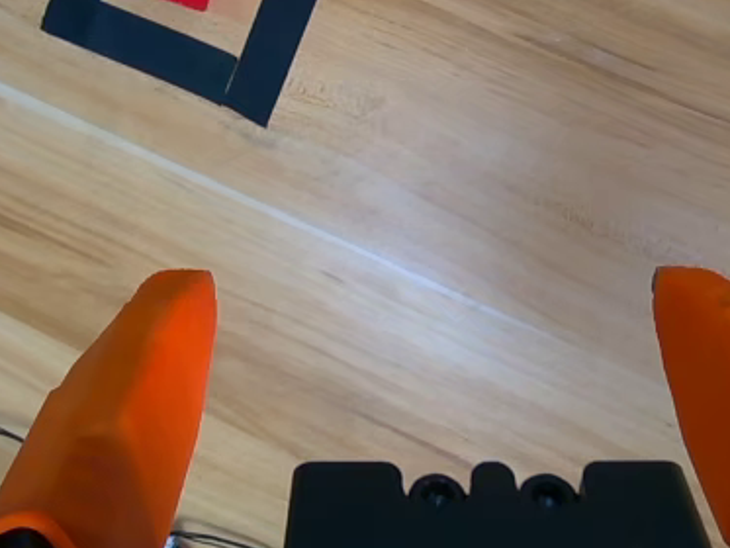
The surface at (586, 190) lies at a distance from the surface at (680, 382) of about 15.4cm.
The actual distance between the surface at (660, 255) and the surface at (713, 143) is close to 4.4cm.
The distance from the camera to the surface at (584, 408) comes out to 29.1cm.
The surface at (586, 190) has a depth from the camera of 27.6cm.
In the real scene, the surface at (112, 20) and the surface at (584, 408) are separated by 23.7cm, point to point.
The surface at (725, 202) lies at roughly 26.6cm from the camera.
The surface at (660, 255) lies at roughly 27.4cm from the camera.
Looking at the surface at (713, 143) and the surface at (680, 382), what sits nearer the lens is the surface at (680, 382).
